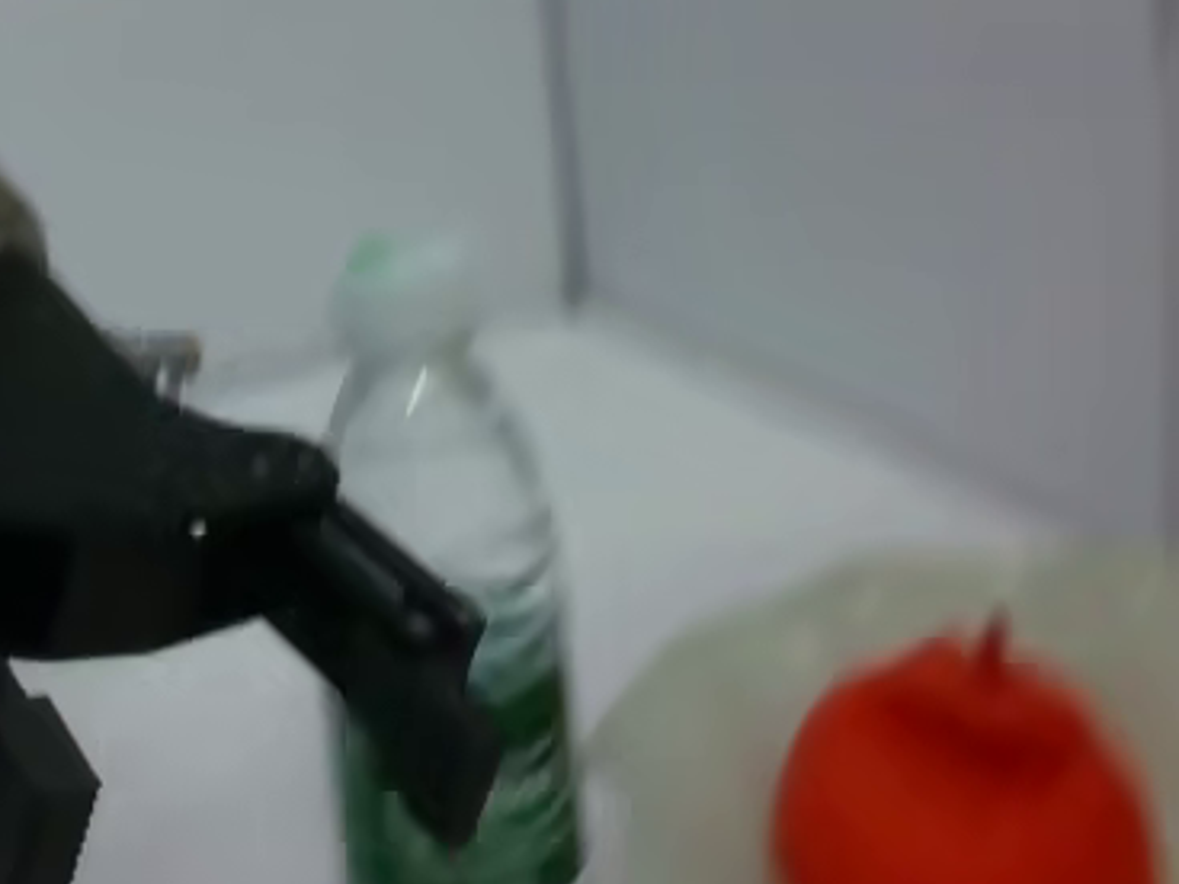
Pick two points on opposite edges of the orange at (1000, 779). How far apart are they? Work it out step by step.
Physical size ≈ 7.8 cm
Opposite edges: (780, 779), (1135, 779)
Size in pixels = 1135 − 780 = 355 px
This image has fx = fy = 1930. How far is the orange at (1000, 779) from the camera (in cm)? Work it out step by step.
Depth = focal length × physical size ÷ size in pixels = 1930 × 7.8 ÷ 355 = 42.4 cm
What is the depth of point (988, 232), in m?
0.683
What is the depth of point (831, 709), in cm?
46.4
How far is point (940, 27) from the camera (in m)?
0.686
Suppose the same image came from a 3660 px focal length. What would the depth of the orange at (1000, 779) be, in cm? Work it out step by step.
Depth = focal length × physical size ÷ size in pixels = 3660 × 7.8 ÷ 355 = 80.4 cm
